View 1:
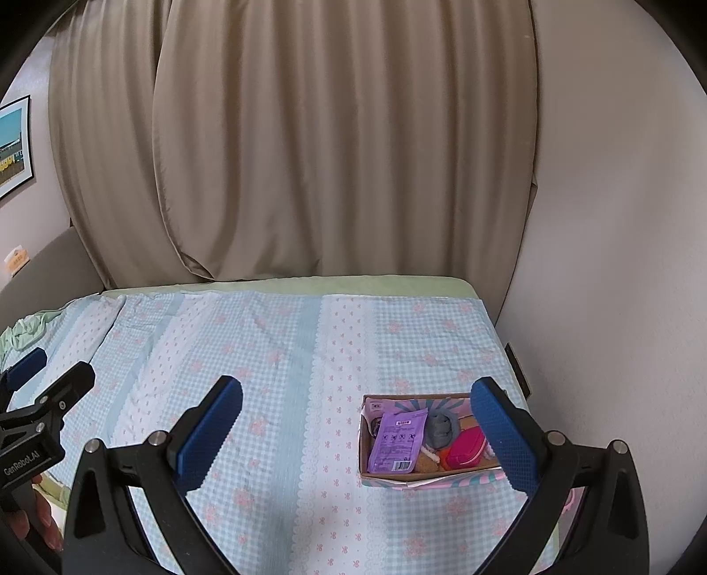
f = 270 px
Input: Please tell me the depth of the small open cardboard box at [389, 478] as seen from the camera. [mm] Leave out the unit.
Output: 391
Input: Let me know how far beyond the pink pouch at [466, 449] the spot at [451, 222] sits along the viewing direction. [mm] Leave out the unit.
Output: 499
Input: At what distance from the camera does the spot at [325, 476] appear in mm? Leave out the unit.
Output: 466
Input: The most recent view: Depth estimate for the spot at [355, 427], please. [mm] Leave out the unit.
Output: 555
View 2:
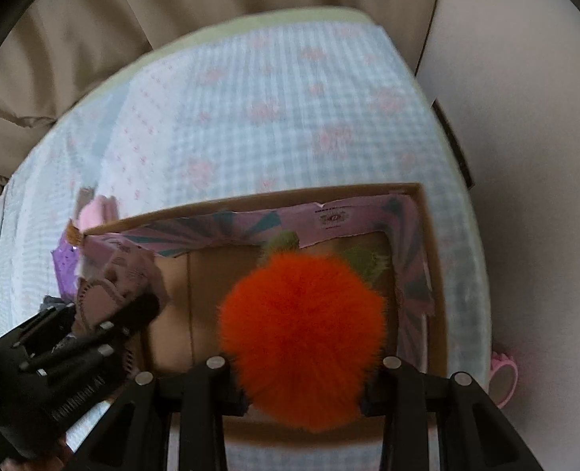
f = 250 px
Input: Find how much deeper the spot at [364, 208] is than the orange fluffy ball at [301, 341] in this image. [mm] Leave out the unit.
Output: 94
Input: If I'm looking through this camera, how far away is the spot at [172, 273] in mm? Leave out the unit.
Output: 251
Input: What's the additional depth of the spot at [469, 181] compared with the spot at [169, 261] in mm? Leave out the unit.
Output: 154
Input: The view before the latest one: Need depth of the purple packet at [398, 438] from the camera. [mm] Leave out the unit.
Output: 468
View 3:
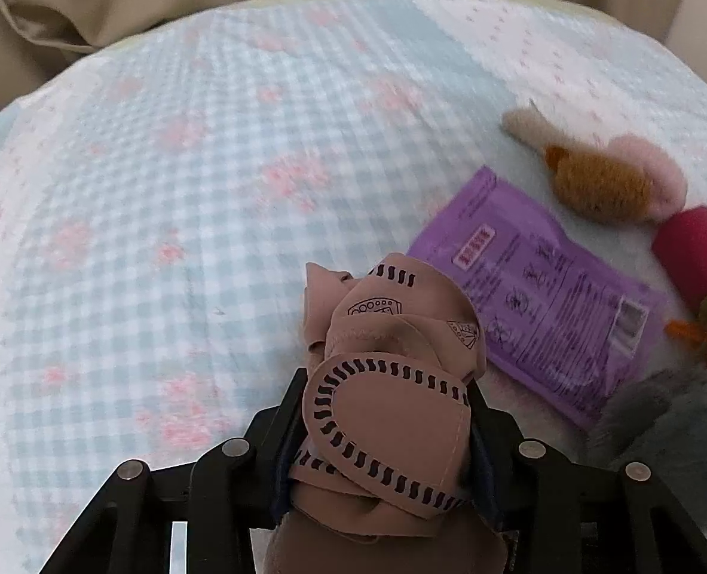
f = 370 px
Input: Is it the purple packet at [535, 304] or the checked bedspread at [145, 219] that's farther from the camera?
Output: checked bedspread
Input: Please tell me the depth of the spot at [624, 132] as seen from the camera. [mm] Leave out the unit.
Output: 257
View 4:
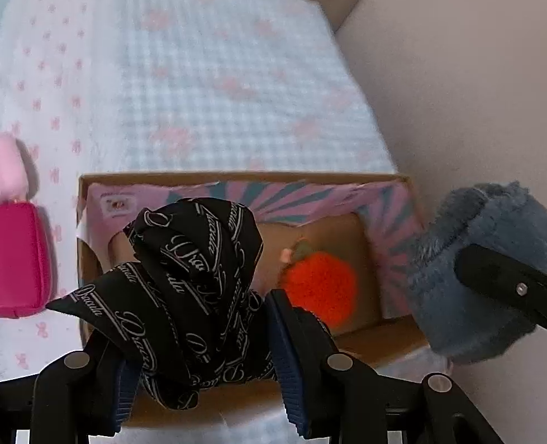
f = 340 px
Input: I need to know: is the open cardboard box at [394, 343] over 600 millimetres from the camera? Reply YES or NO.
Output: NO
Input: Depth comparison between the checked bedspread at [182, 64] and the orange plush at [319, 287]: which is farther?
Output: checked bedspread
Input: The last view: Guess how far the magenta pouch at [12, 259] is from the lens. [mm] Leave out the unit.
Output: 233
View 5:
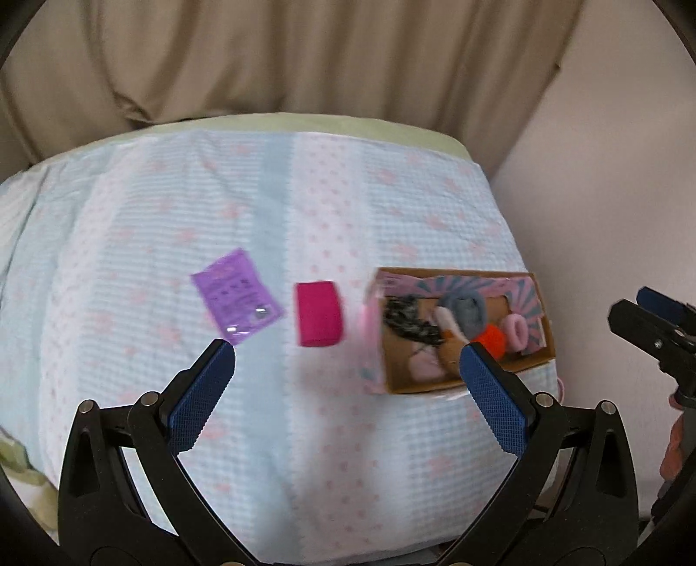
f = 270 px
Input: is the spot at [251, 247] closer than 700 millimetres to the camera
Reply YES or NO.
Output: YES
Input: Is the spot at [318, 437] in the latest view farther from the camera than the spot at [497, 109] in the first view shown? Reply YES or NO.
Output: NO
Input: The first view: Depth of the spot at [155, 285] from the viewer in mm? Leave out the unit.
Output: 1027
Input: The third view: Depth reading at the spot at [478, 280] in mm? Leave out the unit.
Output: 190
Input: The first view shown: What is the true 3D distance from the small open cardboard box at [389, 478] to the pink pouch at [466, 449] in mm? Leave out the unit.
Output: 161
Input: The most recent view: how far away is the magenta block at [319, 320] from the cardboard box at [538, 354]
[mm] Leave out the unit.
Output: 393
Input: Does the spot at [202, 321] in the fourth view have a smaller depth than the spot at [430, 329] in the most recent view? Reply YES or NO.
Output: YES
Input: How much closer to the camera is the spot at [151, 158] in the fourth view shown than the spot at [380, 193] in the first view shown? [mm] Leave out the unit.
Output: 499
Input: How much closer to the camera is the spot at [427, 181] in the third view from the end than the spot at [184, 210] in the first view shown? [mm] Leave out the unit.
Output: 579
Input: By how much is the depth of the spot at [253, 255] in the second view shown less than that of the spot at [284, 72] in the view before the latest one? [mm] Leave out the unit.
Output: 243
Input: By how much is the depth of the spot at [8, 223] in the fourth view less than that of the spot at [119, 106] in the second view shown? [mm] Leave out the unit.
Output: 132
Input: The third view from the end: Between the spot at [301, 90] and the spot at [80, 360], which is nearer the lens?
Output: spot at [80, 360]
